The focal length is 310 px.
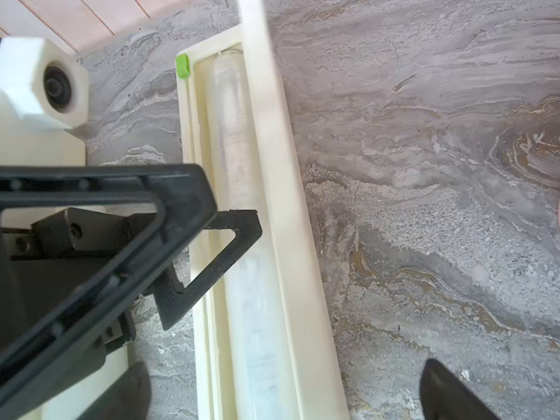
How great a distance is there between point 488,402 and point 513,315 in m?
0.063

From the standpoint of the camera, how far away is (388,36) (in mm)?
332

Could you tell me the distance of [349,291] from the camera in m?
0.281

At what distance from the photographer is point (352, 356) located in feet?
0.878

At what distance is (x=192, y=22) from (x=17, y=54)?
346 mm

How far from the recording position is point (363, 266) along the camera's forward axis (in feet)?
0.925

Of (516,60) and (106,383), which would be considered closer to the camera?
(516,60)

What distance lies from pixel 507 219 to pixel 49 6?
63.5cm

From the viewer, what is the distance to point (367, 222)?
0.950 feet

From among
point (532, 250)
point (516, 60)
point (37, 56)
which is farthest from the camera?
point (516, 60)

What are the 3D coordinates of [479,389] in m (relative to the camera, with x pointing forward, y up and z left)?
(0.234, -0.125, -0.150)

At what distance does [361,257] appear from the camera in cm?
28.4

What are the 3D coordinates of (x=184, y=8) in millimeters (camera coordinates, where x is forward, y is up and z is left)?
(475, 289, 146)

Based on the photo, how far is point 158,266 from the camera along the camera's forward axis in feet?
0.307

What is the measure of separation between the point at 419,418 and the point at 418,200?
16.3 cm

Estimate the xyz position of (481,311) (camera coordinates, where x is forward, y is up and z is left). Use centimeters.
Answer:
(24.4, -7.4, -15.9)

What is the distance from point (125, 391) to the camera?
85mm

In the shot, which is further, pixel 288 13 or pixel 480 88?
pixel 288 13

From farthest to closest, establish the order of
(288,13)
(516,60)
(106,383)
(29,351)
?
1. (288,13)
2. (106,383)
3. (516,60)
4. (29,351)

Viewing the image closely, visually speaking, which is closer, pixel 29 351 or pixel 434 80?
pixel 29 351

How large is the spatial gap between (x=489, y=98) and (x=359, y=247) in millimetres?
177

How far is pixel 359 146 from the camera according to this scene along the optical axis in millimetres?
311

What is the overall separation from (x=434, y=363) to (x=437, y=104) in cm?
26.9
